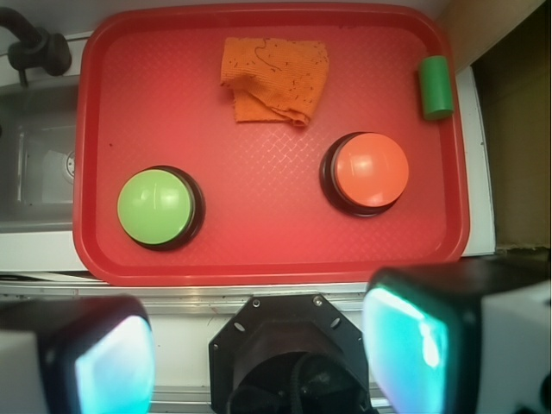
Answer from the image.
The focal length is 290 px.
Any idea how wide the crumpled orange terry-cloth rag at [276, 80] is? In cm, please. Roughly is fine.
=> 10
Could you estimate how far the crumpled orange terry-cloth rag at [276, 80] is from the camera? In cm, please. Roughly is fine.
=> 28
